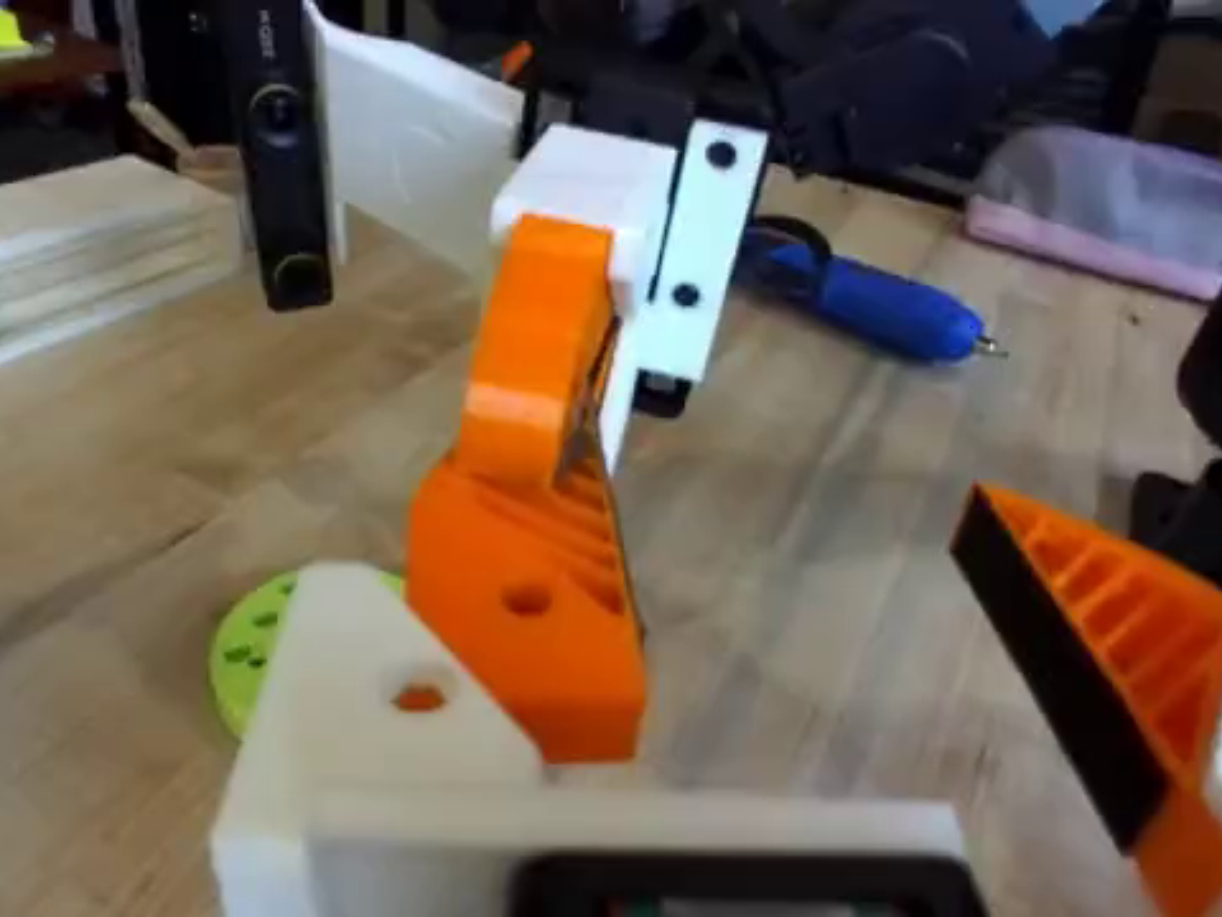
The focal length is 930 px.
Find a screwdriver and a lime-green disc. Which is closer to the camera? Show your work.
Screwdriver: pixel (884, 306), depth ~ 62.3 cm
Lime-green disc: pixel (250, 625), depth ~ 36.4 cm
Compare the depths: 36.4 < 62.3
Closer: lime-green disc
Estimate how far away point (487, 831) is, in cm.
8.7
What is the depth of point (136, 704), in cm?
35.2
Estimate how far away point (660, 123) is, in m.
0.238
